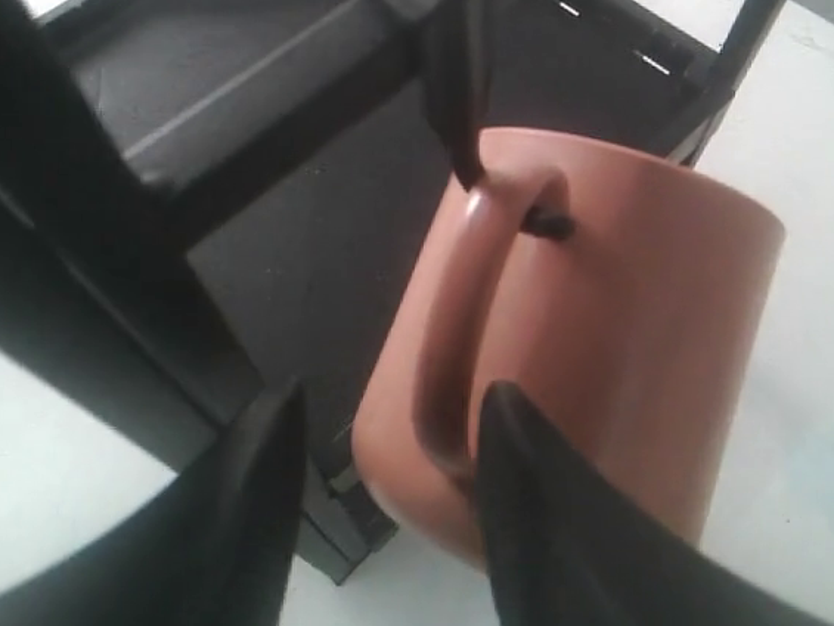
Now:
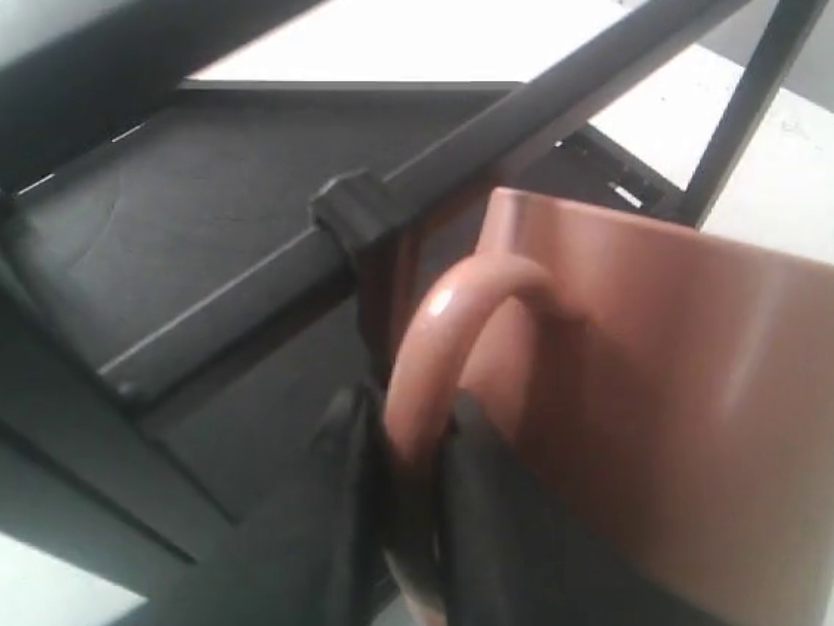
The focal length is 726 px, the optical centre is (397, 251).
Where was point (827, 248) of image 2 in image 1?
out of view
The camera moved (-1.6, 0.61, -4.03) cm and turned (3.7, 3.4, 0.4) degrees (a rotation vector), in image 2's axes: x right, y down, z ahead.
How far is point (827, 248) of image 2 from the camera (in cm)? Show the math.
Same point in image 1: out of view, so can't triangulate
Estimated depth ≈ 50.5 cm
